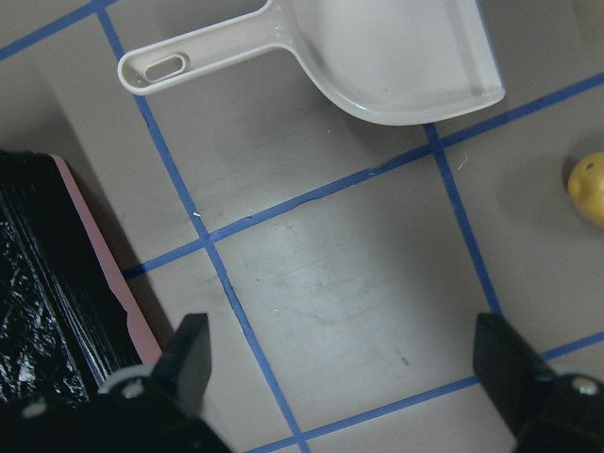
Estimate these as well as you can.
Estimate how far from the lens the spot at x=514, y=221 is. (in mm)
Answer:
About 420 mm
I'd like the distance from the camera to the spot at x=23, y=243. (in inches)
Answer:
About 14.8 in
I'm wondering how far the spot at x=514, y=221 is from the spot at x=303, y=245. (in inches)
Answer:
About 8.1 in
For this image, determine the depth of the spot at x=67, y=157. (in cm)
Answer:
About 44.4 cm
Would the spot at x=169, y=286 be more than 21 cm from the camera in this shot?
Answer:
Yes
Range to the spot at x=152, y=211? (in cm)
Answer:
About 44.0 cm
